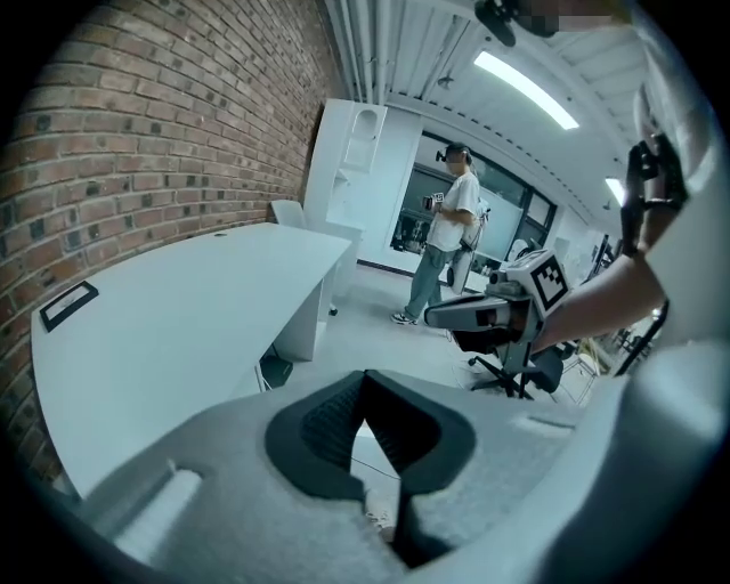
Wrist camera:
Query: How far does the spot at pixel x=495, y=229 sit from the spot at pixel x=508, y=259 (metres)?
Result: 0.73 metres.
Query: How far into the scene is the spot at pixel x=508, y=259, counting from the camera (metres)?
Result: 3.17 metres.
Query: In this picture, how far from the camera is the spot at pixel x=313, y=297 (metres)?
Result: 0.82 metres.
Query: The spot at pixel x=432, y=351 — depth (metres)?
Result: 1.42 metres.
